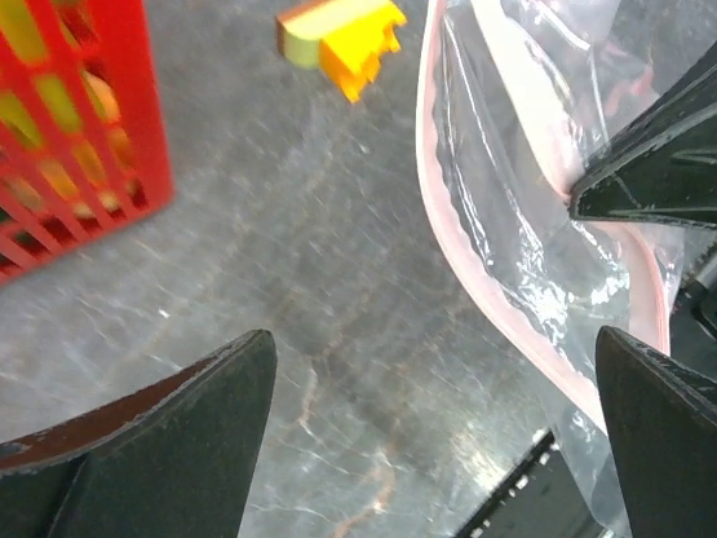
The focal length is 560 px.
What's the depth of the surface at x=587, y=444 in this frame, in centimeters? Roughly 33.8 centimeters from the viewpoint.
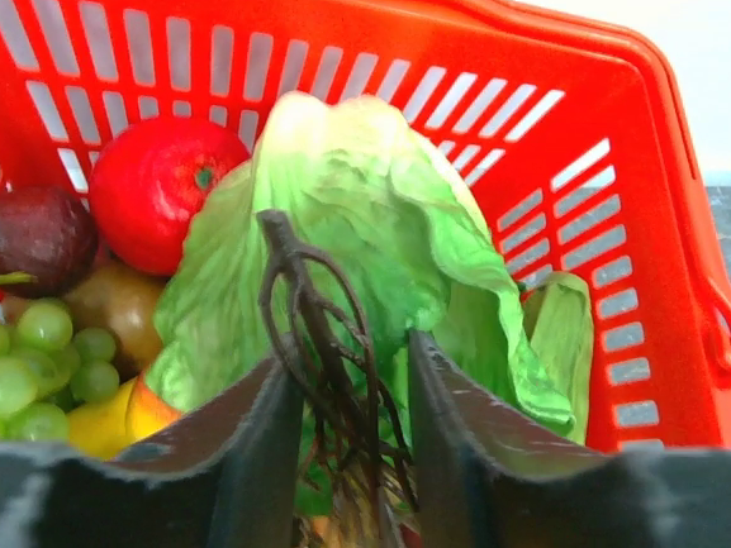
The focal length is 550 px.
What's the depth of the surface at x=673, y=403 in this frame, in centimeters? Roughly 22.0 centimeters from the viewpoint.
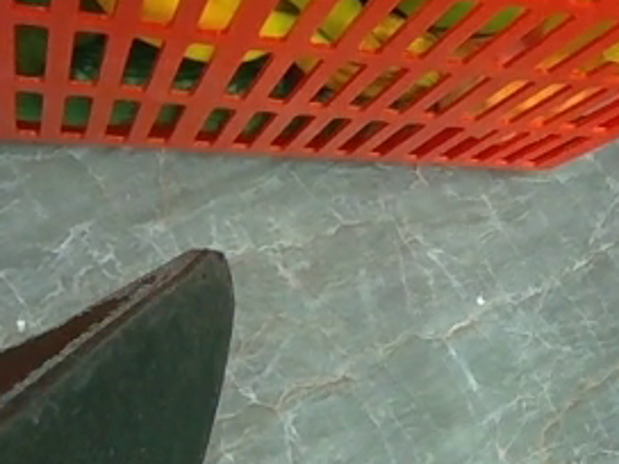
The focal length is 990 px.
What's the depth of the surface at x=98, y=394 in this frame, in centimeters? Roughly 11.1 centimeters from the viewpoint.
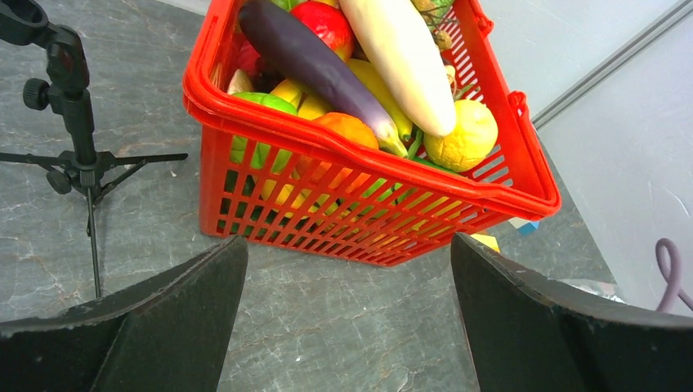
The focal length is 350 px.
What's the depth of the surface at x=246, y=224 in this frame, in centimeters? Roughly 36.0 centimeters from the viewpoint.
